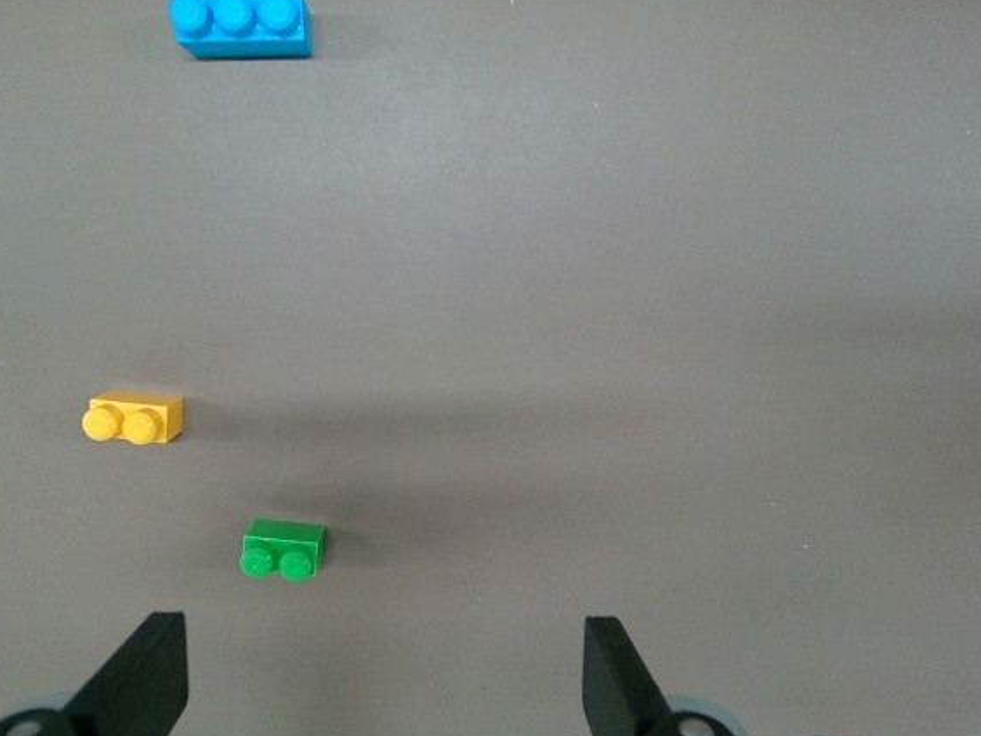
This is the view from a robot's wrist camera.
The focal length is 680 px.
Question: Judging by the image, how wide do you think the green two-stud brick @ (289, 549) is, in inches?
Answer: A gripper closing on the green two-stud brick @ (289, 549) needs an opening of about 2.6 inches.

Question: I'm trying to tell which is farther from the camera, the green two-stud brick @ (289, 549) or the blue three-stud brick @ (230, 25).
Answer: Between the green two-stud brick @ (289, 549) and the blue three-stud brick @ (230, 25), the one lying at greater depth is the green two-stud brick.

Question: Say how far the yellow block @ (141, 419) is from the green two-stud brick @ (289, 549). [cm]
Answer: The Euclidean distance from the yellow block @ (141, 419) to the green two-stud brick @ (289, 549) measures 15.9 centimetres.

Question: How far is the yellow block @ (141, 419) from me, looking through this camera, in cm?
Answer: The yellow block @ (141, 419) lies at roughly 53.0 centimetres from the camera.

